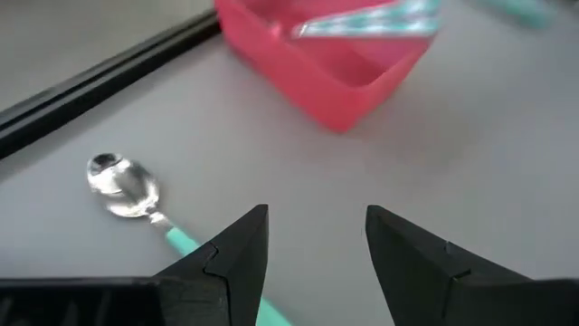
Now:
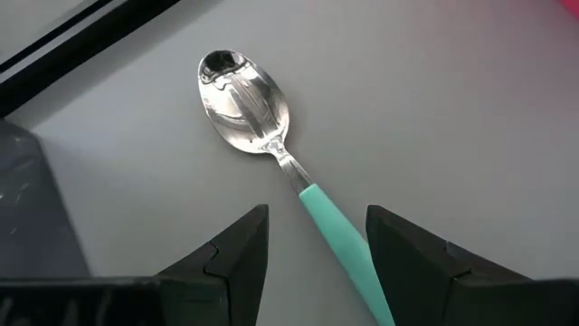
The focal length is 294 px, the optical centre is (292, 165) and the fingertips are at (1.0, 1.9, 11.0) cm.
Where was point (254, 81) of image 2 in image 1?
[128, 169]
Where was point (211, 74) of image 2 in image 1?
[98, 169]
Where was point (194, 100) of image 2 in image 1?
[83, 186]
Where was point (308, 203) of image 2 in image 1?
[172, 241]
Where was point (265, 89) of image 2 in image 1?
[136, 172]
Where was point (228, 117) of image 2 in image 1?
[109, 194]
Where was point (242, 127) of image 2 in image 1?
[120, 199]
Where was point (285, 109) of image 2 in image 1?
[153, 183]
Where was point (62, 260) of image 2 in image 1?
out of view
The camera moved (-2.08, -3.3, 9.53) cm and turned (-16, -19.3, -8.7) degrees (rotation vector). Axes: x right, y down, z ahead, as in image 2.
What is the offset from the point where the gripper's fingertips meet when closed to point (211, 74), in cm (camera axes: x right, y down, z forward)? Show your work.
Match in image 1: (98, 169)
Lens distortion: small
Corrected for the turn = (98, 169) rotated by (16, 19.3, 8.7) degrees = (220, 70)
Disparity in x = 220 - 211 = 9 px, too small to triangulate
Depth ≈ 14.7 cm
Right of the camera = (x - centre x) × depth / focal length = (211 - 292) × 14.7 / 294 = -4.0 cm
Down from the camera = (y - centre y) × depth / focal length = (74 - 165) × 14.7 / 294 = -4.5 cm
From the fingertips = (right, down, depth) - fingertips = (-4.0, -4.5, 14.7) - (1.0, 1.9, 11.0) = (-5.0, -6.4, 3.7) cm
Would closing now pinch that exact spot? no
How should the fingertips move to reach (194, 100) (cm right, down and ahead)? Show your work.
Match in image 1: (83, 186)
Lens distortion: small, but there's too little parallax to triangulate reliably
Depth ≈ 16.0 cm
Right of the camera = (x - centre x) × depth / focal length = (194 - 292) × 16.0 / 294 = -5.3 cm
Down from the camera = (y - centre y) × depth / focal length = (100 - 165) × 16.0 / 294 = -3.5 cm
From the fingertips = (right, down, depth) - fingertips = (-5.3, -3.5, 16.0) - (1.0, 1.9, 11.0) = (-6.3, -5.4, 5.0) cm
Would closing now pinch that exact spot? no
